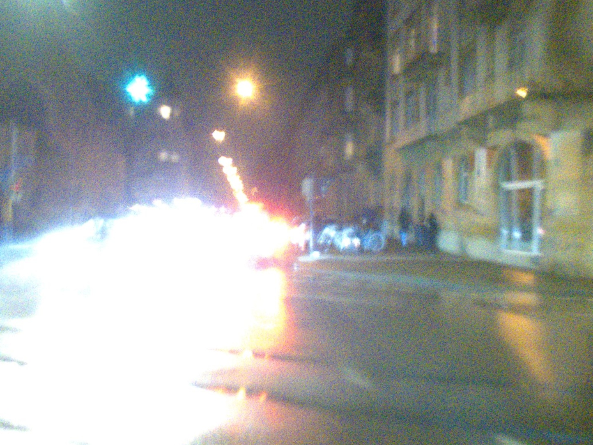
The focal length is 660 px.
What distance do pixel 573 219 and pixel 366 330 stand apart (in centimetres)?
1106

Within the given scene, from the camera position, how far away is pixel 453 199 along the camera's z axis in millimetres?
27299

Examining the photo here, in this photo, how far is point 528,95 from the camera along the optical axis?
1795 centimetres

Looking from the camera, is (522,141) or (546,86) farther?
(522,141)

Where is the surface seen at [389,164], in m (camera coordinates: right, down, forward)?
(5.61, -3.29, 40.17)

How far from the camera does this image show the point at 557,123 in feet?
59.6

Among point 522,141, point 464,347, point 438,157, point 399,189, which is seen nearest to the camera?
point 464,347

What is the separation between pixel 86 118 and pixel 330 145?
77.5 ft

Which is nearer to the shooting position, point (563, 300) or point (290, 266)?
point (563, 300)

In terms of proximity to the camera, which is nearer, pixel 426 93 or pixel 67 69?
pixel 426 93

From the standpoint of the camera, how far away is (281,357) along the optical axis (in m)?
7.07

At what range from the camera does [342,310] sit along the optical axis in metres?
11.2

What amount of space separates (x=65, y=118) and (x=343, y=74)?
26.0m

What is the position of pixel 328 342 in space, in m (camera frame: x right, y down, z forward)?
(0.38, 1.37, 8.02)

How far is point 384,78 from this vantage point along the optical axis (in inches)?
1611

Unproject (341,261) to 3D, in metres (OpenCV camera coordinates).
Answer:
(1.62, 1.30, 23.67)

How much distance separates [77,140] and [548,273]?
5218 centimetres

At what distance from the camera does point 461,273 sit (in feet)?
60.2

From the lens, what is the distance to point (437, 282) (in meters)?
17.4

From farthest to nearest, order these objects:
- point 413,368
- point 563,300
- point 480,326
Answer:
point 563,300 → point 480,326 → point 413,368

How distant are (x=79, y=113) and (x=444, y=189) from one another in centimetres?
4377

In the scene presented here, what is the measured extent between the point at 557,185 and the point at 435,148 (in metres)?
10.3

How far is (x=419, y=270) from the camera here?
1951 cm
